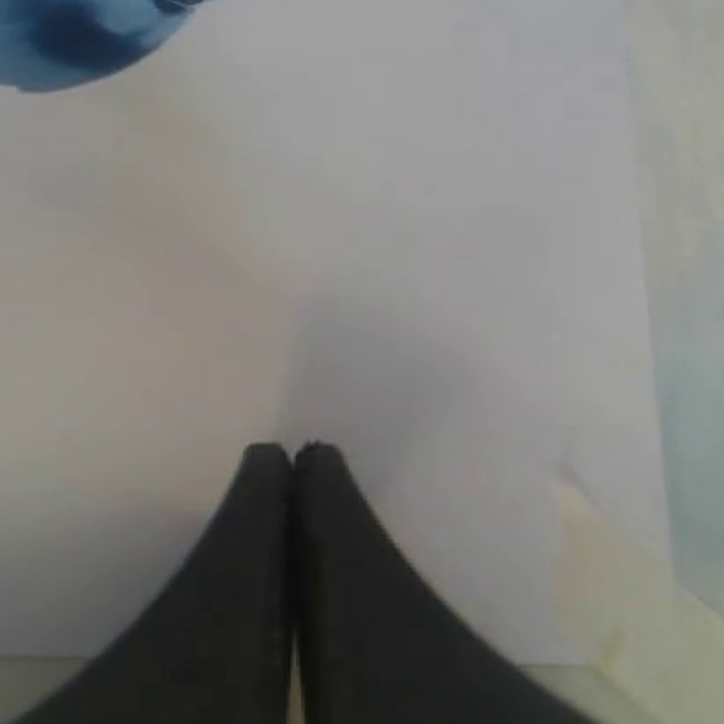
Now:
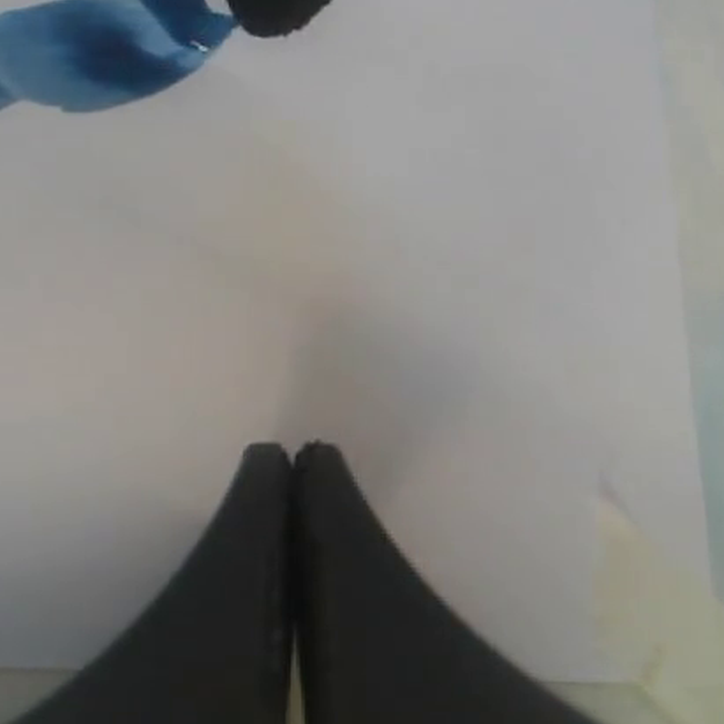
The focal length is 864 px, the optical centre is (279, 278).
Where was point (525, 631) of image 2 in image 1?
[485, 615]
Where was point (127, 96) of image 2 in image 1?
[88, 75]
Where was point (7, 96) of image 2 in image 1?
out of view
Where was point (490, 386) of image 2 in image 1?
[454, 371]
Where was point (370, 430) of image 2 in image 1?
[333, 416]
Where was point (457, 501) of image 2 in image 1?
[419, 486]
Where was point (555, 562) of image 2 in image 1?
[516, 546]
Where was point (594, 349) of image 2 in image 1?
[559, 333]
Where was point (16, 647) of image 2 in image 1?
out of view
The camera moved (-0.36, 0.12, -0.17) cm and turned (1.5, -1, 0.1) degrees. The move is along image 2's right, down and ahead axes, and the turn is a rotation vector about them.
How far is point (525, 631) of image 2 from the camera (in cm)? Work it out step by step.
Match in image 1: (485, 615)
Lens distortion: small
Without the rotation = (485, 615) rotated by (-1.5, 1, -0.1) degrees = (504, 642)
Disparity in x = 504 − 525 = -21 px
Pixels from centre = 504 − 279 = 225 px
Depth = (focal length × move right − pixels from centre × move ahead) ÷ disparity = (864 × (-0.36) − 225 × (-0.17)) ÷ (-21) = (-311.04 − (-38.25)) ÷ (-21) = -272.79 ÷ (-21) = 13.0 cm
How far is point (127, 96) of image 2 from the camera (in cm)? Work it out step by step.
Match in image 1: (88, 75)
Lens distortion: small
Without the rotation = (88, 75) rotated by (-1.5, 1, -0.1) degrees = (104, 100)
Disparity in x = 104 − 127 = -23 px
Pixels from centre = 104 − 279 = -175 px
Depth = (focal length × move right − pixels from centre × move ahead) ÷ disparity = (864 × (-0.36) − (-175) × (-0.17)) ÷ (-23) = (-311.04 − 29.75) ÷ (-23) = -340.79 ÷ (-23) = 14.8 cm
